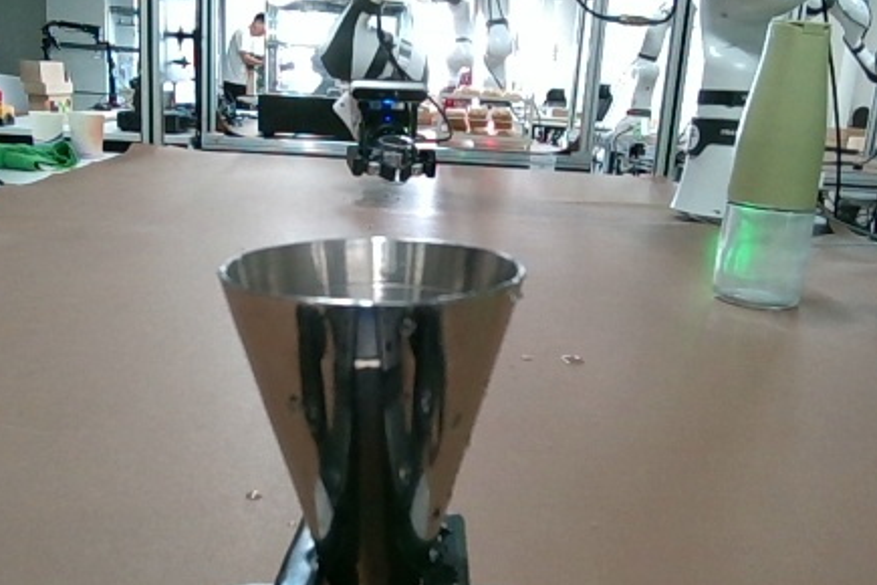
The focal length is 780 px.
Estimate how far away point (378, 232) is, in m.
0.879
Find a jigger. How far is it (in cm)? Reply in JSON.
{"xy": [371, 335], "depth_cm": 10.3}
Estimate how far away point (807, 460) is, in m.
0.371
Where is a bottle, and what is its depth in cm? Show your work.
Location: (767, 235)
Opposite edges: (735, 156), (818, 170)
Span in pixels = √((818 - 735)² + (170 - 156)²) = 84 px
Real span ≈ 6.5 cm
Distance = focal length · real span / span in pixels = 780 · 6.5 / 84 = 60.4 cm
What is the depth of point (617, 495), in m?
0.325
